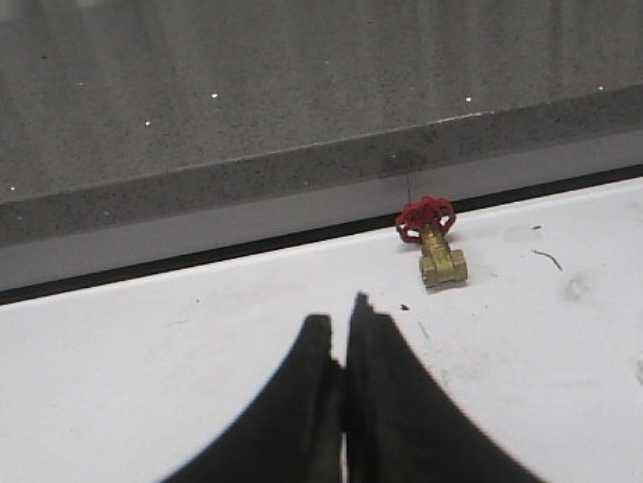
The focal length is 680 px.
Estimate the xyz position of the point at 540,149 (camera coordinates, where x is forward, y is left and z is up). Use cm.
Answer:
(59.3, -19.4, 8.1)

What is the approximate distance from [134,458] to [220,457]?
15.77 inches

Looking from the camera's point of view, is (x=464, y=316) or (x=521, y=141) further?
(x=521, y=141)

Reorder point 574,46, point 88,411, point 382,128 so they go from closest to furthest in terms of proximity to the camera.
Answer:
point 88,411, point 382,128, point 574,46

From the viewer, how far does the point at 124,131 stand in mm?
647

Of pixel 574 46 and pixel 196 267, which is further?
pixel 574 46

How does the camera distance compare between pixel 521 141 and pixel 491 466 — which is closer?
pixel 491 466

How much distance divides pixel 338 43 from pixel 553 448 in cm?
51.6

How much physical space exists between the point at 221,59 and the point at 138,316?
34.7 centimetres

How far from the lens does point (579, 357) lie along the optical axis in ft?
1.48

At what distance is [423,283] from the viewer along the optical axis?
21.31 inches

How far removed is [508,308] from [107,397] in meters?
0.29

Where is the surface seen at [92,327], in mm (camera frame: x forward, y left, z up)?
(563, 183, -69)

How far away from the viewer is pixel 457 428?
3.31 inches

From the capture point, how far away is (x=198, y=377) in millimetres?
498

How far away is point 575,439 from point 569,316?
0.349 feet

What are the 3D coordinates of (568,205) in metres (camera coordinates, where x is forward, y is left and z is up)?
(0.599, -0.220, 0.032)

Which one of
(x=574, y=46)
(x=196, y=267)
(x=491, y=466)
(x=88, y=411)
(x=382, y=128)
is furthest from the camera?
(x=574, y=46)

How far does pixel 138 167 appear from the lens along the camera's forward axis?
0.58 metres

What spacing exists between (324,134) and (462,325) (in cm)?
20.0

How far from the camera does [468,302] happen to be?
1.687ft

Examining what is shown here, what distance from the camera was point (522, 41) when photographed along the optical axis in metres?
0.68

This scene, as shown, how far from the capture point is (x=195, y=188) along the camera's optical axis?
575 millimetres
